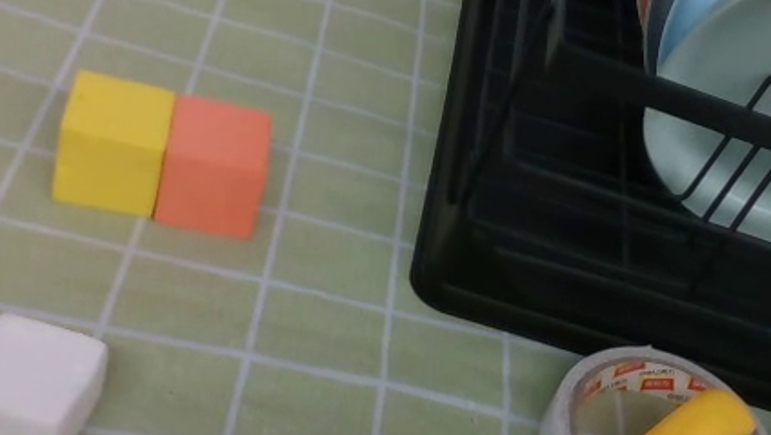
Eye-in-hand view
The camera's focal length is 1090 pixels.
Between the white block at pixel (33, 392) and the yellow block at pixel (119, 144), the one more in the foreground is the white block.
